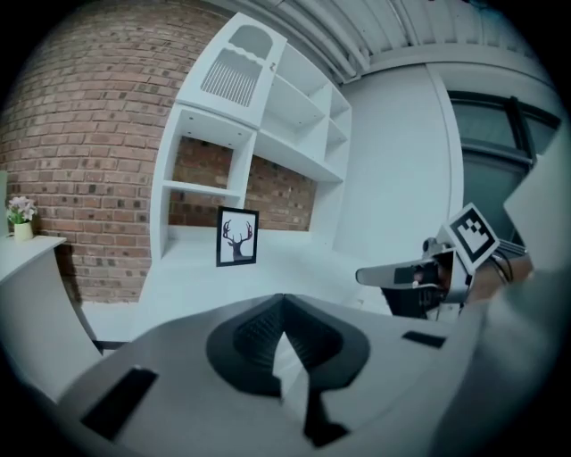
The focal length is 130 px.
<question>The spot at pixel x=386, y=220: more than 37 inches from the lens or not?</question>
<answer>no</answer>
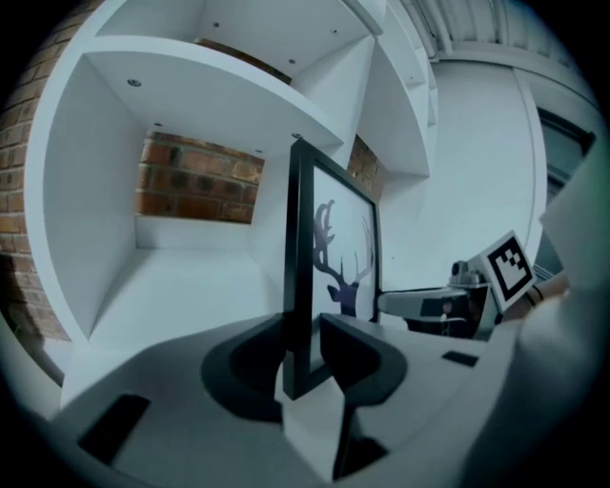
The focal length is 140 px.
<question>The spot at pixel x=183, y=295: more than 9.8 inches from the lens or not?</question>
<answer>no</answer>
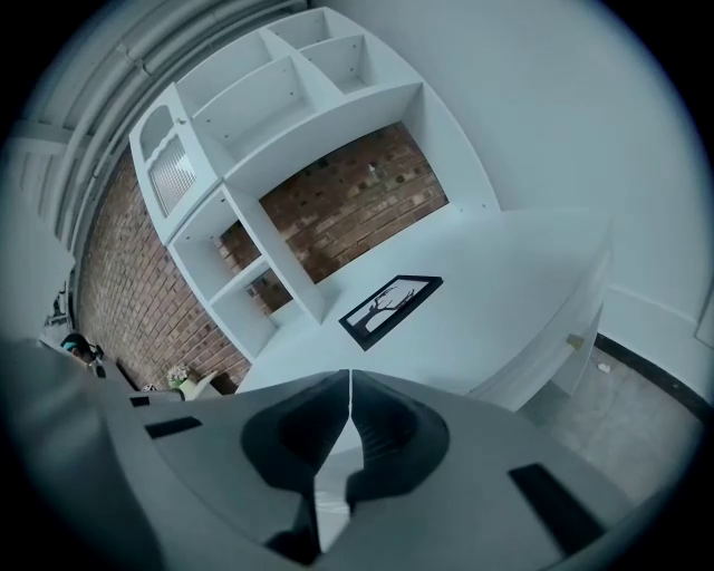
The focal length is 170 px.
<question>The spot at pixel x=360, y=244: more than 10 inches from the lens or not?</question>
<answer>yes</answer>
